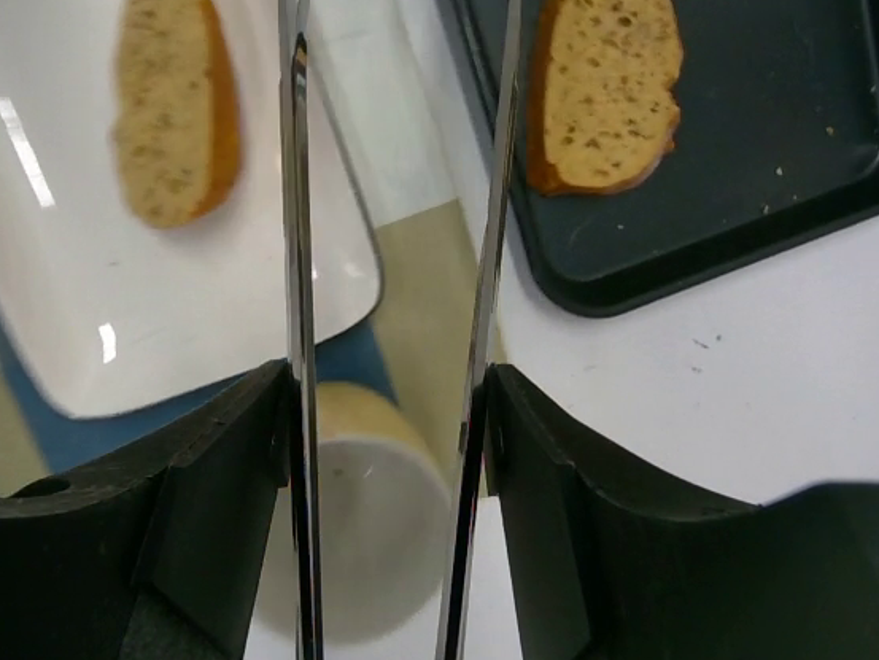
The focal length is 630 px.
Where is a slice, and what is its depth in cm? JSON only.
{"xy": [606, 116], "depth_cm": 28.9}
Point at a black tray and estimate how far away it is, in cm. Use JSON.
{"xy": [792, 86], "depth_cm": 32.9}
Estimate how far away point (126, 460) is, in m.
0.088
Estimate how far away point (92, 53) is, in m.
0.257
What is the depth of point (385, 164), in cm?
28.6
